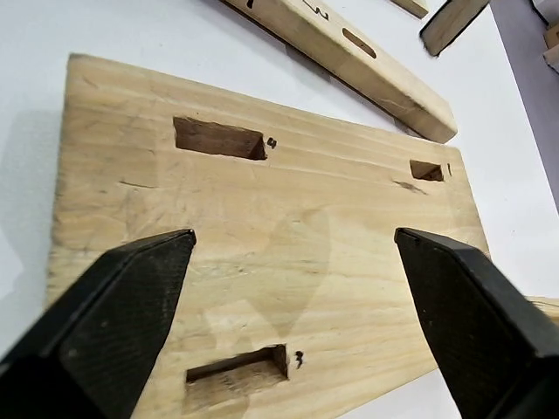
[request] How far from the camera would you say pixel [216, 116] is?
[reply] approx. 0.117 m
[request] is the camera less than 0.07 m away from pixel [128, 43]
[reply] no
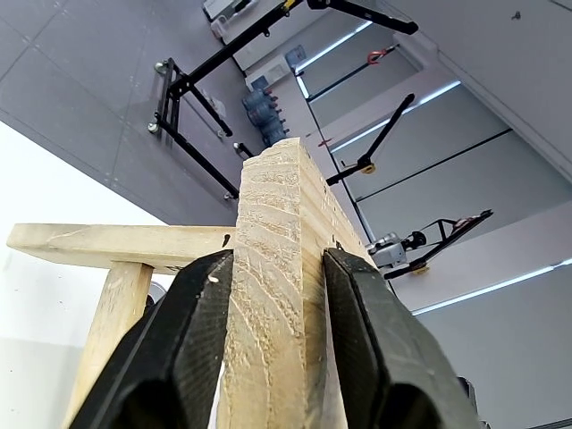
[request] How far from the camera would you say pixel [128, 301] is?
[reply] approx. 0.151 m
[request] is the camera less than 0.93 m away from pixel [147, 103]
[reply] no
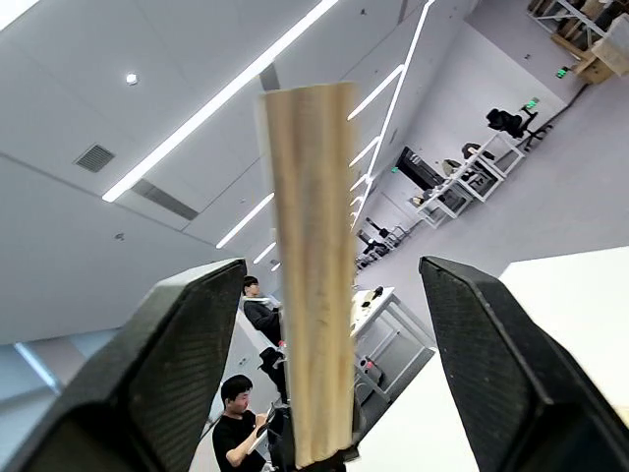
[request] How far from the camera would you say pixel [346, 113] is?
[reply] approx. 0.101 m
[request] is the camera less than 0.07 m away from pixel [285, 248]
[reply] no
